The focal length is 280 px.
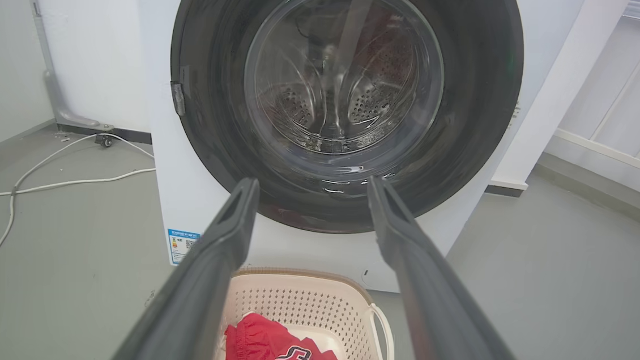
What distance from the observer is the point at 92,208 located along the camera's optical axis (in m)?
0.795

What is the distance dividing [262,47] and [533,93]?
1.379 ft

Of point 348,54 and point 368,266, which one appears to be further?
point 368,266

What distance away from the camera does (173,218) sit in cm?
56.6

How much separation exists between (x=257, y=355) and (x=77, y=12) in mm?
1176

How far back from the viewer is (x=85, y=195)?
0.833 m

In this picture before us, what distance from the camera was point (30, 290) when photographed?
0.570 meters

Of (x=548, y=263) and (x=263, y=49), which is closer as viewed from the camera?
(x=263, y=49)

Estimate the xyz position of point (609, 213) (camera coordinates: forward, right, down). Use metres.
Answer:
(1.263, 1.370, 0.161)

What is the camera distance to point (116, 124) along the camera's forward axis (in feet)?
3.569

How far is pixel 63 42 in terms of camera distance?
0.913 m

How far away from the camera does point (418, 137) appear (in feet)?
1.507

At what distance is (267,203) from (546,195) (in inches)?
56.72

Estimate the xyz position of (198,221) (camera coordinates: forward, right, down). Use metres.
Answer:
(0.569, -0.248, 0.085)

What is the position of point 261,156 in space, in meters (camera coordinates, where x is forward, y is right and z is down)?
(0.471, -0.099, -0.040)

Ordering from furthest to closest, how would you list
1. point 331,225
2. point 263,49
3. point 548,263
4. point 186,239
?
1. point 548,263
2. point 186,239
3. point 331,225
4. point 263,49

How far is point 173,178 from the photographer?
0.512m

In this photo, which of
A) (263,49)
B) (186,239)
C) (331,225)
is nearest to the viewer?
(263,49)

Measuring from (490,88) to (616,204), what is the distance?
5.299 feet

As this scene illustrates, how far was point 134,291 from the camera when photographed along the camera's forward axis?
2.017 ft

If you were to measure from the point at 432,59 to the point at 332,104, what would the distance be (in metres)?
0.167

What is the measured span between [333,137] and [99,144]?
3.477ft

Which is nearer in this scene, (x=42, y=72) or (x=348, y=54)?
(x=348, y=54)
